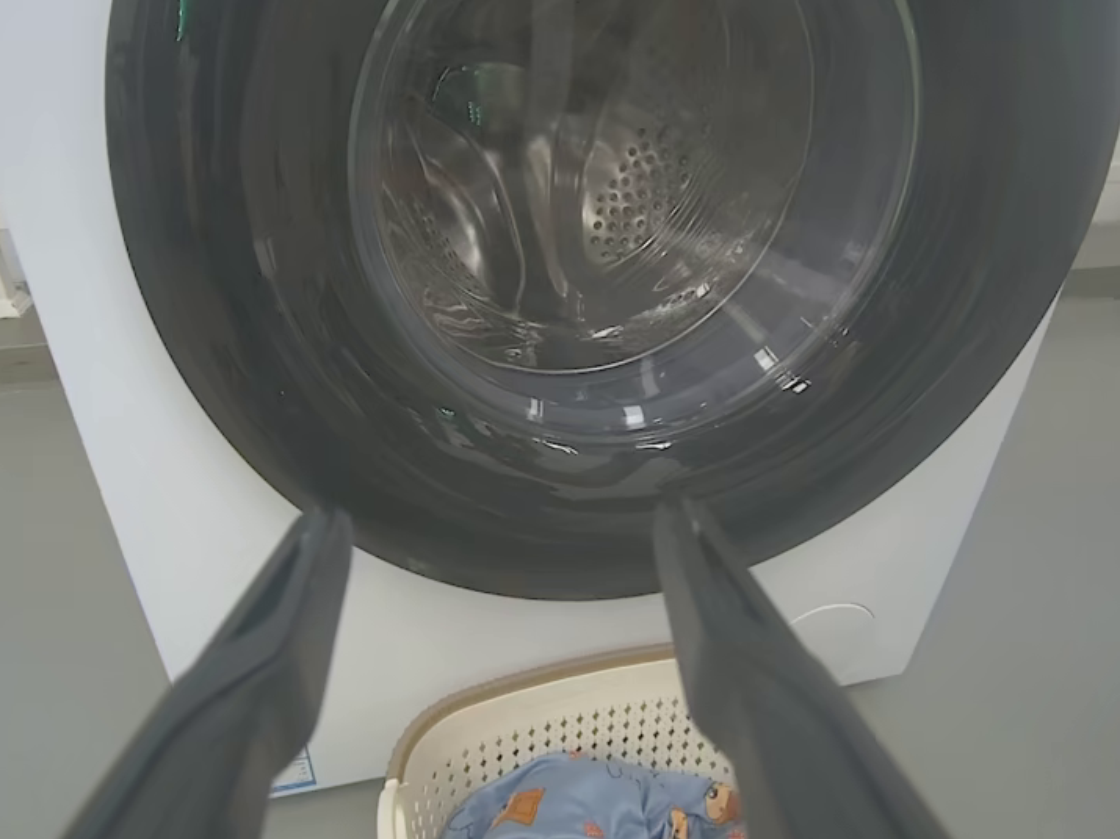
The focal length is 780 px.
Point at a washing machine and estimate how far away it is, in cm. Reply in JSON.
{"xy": [549, 210], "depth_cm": 45.0}
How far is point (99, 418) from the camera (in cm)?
38.7
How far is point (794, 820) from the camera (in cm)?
8.3
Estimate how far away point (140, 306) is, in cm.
36.3
